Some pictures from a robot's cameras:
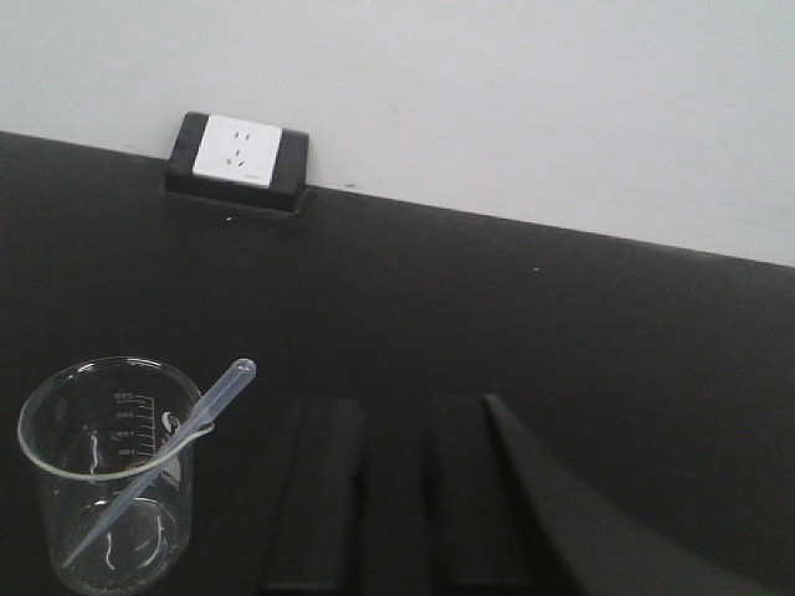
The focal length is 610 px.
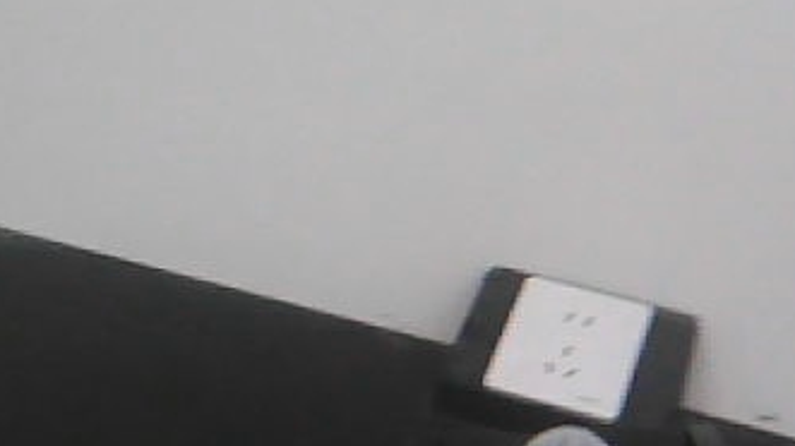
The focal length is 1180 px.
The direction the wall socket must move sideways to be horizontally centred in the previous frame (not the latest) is right.
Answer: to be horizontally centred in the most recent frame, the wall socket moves left.
